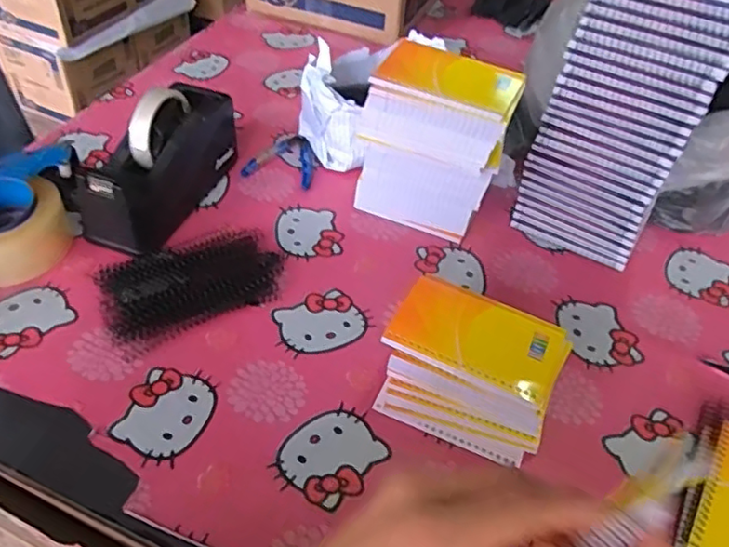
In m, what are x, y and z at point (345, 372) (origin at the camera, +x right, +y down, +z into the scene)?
(-0.017, 0.090, 0.557)

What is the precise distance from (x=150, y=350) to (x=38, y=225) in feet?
0.587

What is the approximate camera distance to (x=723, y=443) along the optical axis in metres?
0.505

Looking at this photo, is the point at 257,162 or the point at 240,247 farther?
the point at 257,162

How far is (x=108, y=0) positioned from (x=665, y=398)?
7.239 ft

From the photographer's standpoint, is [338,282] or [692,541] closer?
[692,541]

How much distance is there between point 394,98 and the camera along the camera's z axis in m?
0.577

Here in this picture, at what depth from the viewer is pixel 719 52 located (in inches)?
20.17

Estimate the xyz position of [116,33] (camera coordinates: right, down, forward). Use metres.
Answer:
(-0.878, -0.852, 2.169)

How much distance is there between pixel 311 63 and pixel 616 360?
0.471 meters

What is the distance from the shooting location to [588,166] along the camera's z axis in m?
0.633

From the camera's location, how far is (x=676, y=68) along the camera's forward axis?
1.765 ft

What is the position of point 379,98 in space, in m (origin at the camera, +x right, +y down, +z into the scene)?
(0.015, -0.167, 0.583)

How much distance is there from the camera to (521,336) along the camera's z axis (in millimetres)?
503

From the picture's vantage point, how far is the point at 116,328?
56.8 centimetres

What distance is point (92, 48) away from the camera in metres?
2.075

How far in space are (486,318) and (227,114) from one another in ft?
1.308

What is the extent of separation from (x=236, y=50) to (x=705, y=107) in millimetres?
727

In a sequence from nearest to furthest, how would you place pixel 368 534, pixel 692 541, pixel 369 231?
pixel 368 534 → pixel 692 541 → pixel 369 231

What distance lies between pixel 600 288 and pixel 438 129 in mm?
248

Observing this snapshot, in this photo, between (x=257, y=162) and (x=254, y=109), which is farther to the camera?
(x=254, y=109)

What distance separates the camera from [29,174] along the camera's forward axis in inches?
25.24

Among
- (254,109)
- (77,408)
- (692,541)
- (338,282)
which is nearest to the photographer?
(692,541)
